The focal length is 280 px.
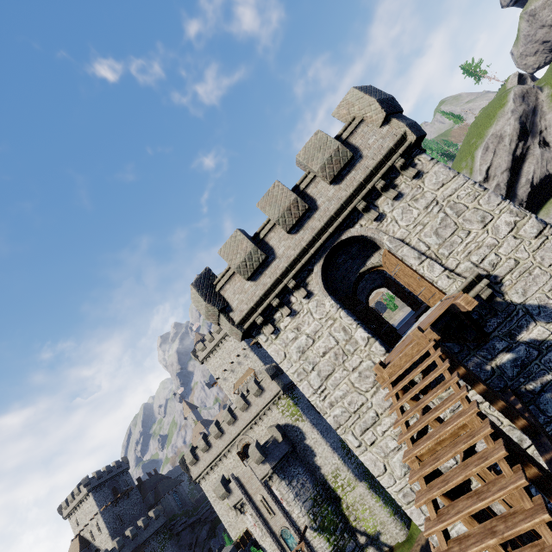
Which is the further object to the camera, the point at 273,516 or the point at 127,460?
the point at 127,460

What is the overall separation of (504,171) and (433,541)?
6629 centimetres

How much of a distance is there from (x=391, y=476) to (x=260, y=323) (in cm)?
679

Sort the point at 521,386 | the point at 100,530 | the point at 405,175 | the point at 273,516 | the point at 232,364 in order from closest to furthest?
the point at 521,386 → the point at 405,175 → the point at 273,516 → the point at 232,364 → the point at 100,530

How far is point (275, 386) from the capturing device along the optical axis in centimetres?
3812

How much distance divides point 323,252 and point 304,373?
479cm

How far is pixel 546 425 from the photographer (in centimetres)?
788

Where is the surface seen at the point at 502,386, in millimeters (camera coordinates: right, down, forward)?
(6864, 3360, 8367)

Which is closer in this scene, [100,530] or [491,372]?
[491,372]

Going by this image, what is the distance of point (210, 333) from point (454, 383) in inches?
2111

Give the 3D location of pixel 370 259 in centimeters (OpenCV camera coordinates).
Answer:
(390, -70, 1141)

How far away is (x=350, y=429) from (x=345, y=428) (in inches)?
7.1

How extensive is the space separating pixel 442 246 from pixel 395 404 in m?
5.87

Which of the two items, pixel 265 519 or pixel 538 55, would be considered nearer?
pixel 265 519

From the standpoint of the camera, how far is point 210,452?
132ft

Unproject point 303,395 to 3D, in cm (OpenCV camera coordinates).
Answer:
(401, 1762, 4072)

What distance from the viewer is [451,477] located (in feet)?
14.6

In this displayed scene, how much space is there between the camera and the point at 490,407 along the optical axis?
27.6 feet

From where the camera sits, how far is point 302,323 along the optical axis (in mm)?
10977

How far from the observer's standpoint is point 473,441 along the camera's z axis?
4.42 m

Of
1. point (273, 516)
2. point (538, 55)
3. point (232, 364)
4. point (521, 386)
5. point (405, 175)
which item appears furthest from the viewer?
point (538, 55)

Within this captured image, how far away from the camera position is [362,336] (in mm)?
9867

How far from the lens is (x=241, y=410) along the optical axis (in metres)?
39.1
